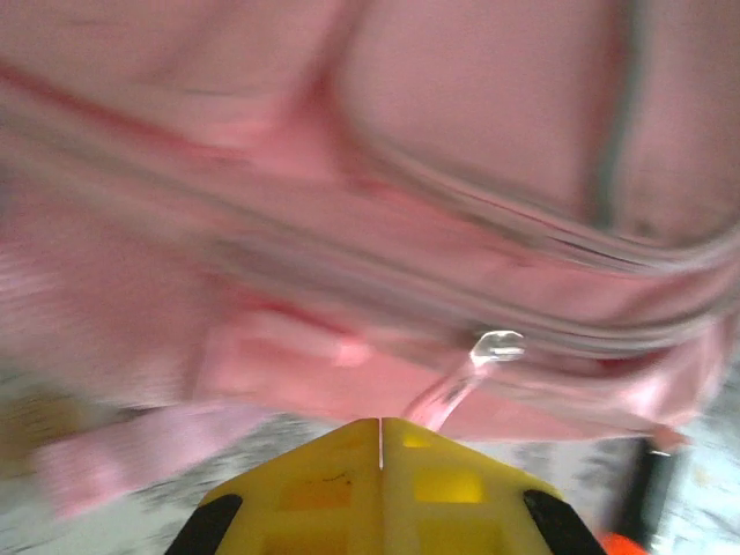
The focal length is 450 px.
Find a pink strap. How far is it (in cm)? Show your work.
Position in the image: (88, 468)
Endpoints: (142, 415), (167, 477)
Span in the image = √((167 − 142)² + (477 − 415)²) = 67 px
Physical span ≈ 2.5 cm
Depth = focal length × physical span / span in the image = 450 × 2.5 / 67 = 16.8 cm
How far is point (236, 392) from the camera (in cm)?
13.2
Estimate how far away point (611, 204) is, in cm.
13.9
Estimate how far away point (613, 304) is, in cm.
14.0
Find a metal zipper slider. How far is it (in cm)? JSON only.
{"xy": [502, 346], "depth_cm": 13.2}
